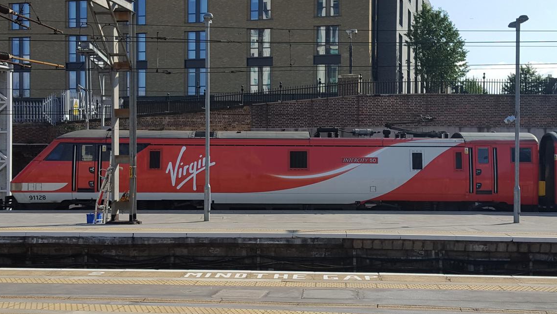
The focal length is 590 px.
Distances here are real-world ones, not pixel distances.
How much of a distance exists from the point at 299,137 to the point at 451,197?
22.4ft

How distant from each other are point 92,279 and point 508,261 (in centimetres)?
1098

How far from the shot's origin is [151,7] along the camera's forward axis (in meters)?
49.4

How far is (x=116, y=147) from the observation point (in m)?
20.6

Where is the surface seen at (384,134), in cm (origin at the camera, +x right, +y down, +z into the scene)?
(473, -98, 2630)

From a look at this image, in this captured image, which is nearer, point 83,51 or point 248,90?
point 83,51

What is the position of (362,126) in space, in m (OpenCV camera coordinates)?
(4.79, -1.75, 33.56)

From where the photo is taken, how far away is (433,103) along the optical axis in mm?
32922

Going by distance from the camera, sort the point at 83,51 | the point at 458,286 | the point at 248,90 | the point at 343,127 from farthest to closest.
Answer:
the point at 248,90 > the point at 343,127 > the point at 83,51 > the point at 458,286

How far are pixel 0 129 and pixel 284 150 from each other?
1332cm

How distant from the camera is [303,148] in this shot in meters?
24.9

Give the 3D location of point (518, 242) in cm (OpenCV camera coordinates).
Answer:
(658, 234, 1619)

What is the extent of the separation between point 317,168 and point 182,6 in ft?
95.6

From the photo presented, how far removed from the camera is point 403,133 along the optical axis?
25.8 m

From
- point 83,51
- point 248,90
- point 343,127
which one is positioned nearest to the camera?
point 83,51

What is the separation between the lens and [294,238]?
16.5 meters

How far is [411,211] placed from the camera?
24415 millimetres

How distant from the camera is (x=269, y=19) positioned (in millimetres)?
47563

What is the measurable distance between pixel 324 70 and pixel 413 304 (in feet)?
123

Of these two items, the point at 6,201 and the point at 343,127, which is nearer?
the point at 6,201

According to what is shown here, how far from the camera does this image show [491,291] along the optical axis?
38.9 feet

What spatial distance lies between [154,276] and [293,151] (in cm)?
1233
